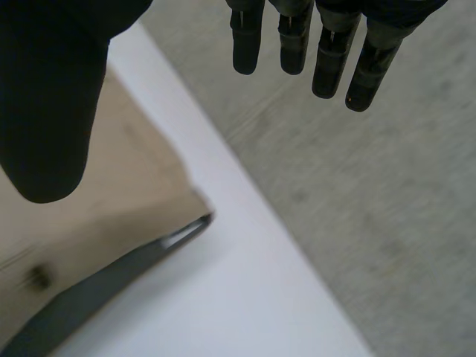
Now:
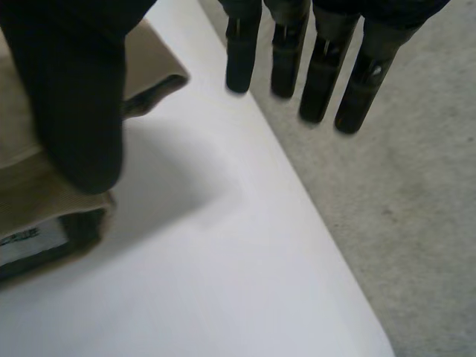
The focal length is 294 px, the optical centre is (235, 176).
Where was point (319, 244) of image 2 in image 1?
[317, 302]
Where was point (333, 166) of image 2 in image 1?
[322, 232]
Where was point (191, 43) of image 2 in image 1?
[194, 148]
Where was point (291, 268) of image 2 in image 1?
[289, 328]
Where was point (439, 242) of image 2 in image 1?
[423, 293]
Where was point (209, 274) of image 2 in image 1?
[217, 341]
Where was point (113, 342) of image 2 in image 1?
out of view
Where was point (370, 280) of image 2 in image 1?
[370, 331]
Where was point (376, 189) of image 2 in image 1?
[361, 249]
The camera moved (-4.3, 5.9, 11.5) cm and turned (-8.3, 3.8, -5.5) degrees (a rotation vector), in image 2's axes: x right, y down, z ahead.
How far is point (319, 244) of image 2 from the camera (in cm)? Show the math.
In image 1: (317, 302)
Lens distortion: small
Corrected for the turn = (317, 302) rotated by (8.3, -3.8, 5.5) degrees = (283, 259)
Shift in x = 283 − 319 = -36 px
Pixels from centre = 283 − 235 = 48 px
Depth = (focal length × move right − pixels from centre × move ahead) / shift = (294 × (-4.3) − 48 × 11.5) / (-36) = (-1264.2 − 552) / (-36) = -1816.2 / (-36) = 50.5 cm
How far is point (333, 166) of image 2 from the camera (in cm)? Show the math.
In image 1: (322, 232)
Lens distortion: small
Corrected for the turn = (322, 232) rotated by (8.3, -3.8, 5.5) degrees = (296, 195)
Shift in x = 296 − 333 = -37 px
Pixels from centre = 296 − 235 = 61 px
Depth = (focal length × move right − pixels from centre × move ahead) / shift = (294 × (-4.3) − 61 × 11.5) / (-37) = (-1264.2 − 701.5) / (-37) = -1965.7 / (-37) = 53.1 cm
